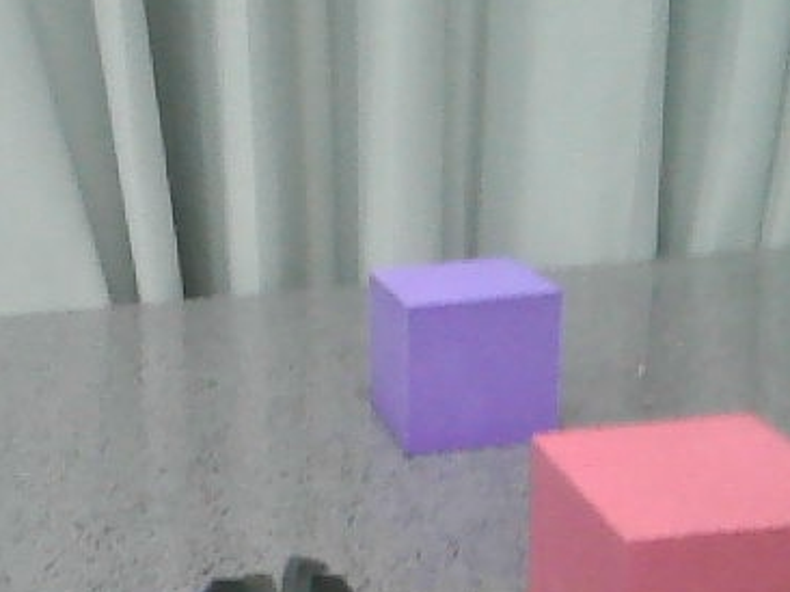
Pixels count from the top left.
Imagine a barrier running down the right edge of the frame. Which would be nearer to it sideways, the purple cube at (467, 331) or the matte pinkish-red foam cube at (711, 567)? the matte pinkish-red foam cube
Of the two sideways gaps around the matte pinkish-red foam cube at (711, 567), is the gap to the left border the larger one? yes
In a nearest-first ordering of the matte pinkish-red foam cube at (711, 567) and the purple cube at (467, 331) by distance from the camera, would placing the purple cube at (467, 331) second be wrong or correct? correct
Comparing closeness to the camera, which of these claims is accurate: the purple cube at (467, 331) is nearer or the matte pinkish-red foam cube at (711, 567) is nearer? the matte pinkish-red foam cube is nearer
